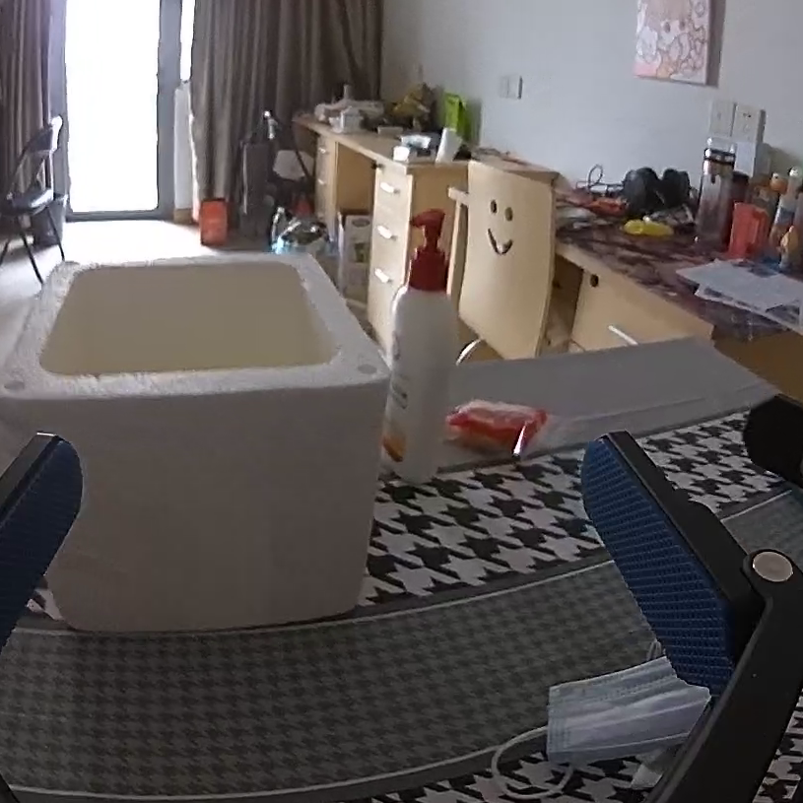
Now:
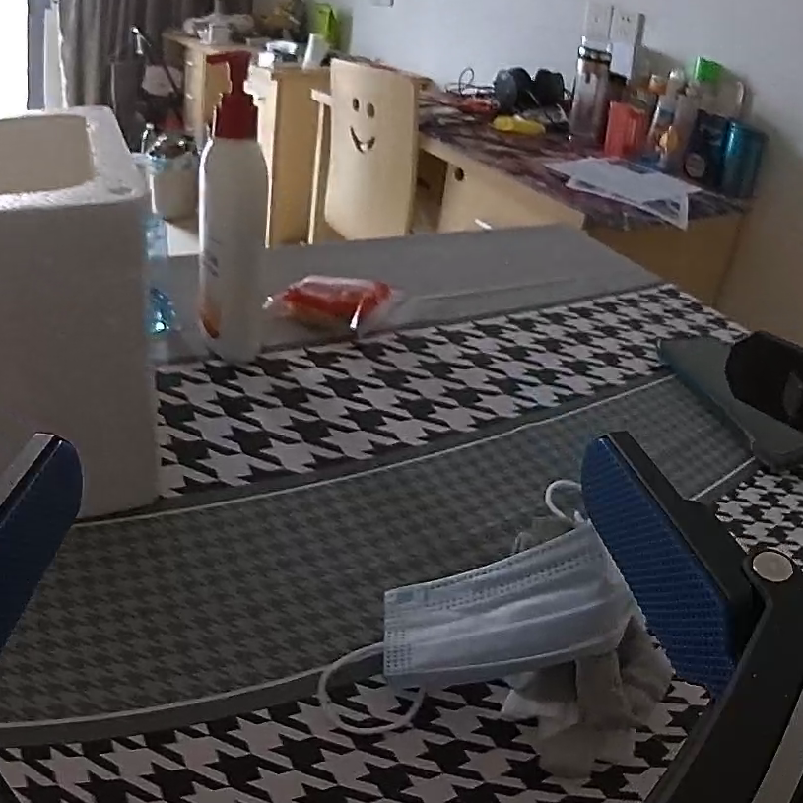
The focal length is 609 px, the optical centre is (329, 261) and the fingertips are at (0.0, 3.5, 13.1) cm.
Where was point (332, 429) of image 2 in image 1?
[500, 545]
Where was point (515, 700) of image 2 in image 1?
[644, 772]
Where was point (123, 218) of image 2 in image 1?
[373, 395]
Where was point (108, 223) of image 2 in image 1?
[360, 399]
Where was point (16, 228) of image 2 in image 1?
[276, 402]
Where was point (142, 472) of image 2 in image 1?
[348, 586]
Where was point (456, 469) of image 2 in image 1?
[604, 582]
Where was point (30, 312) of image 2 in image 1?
[280, 468]
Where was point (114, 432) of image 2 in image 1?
[330, 555]
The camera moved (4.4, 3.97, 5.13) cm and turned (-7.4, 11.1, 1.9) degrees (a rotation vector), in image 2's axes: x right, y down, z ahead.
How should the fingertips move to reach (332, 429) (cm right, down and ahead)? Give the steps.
In image 1: (500, 545)
Lens distortion: too large to triangulate
Depth ≈ 35.0 cm
Right of the camera ≈ 0.2 cm
Down from the camera ≈ 9.9 cm
From the fingertips = (right, down, depth) - fingertips = (0.2, 9.9, 35.0) - (0.0, 3.5, 13.1) = (0.2, 6.4, 21.9) cm
Between the fingers? no
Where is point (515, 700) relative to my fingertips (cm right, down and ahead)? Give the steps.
In image 1: (644, 772)
Lens distortion: too large to triangulate
Depth ≈ 18.2 cm
Right of the camera ≈ 7.2 cm
Down from the camera ≈ 17.0 cm
From the fingertips = (right, down, depth) - fingertips = (7.2, 17.0, 18.2) - (0.0, 3.5, 13.1) = (7.2, 13.5, 5.1) cm
Between the fingers? no
